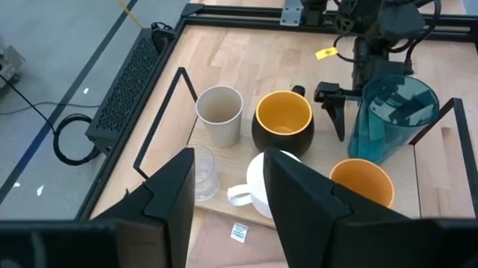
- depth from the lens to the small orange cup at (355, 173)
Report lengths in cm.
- About 41.2 cm.
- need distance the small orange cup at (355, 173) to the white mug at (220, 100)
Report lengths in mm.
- Looks like 246 mm.
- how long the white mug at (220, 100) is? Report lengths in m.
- I'd put the white mug at (220, 100) at 0.116 m.
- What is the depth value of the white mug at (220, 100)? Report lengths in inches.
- The depth is 20.6 in.
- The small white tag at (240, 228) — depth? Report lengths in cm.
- That's 51.1 cm.
